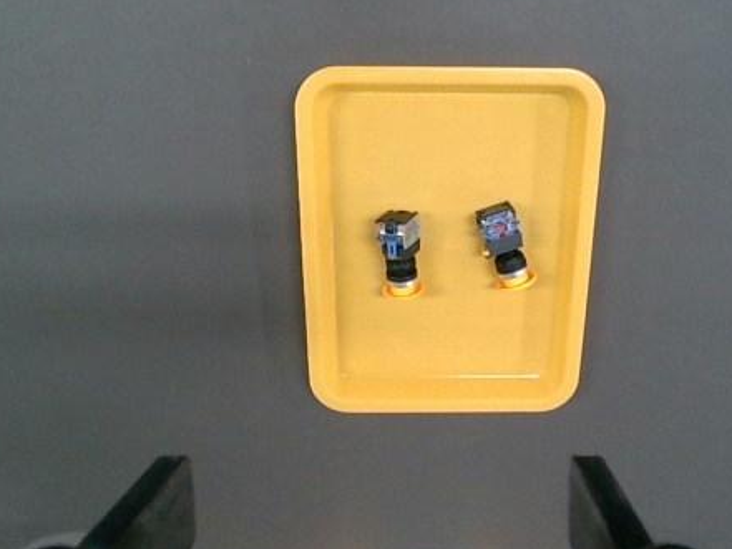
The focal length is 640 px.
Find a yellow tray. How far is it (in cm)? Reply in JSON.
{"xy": [448, 387], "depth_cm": 65.5}
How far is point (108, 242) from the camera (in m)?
0.612
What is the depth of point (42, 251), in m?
0.614
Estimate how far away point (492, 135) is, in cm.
58.2
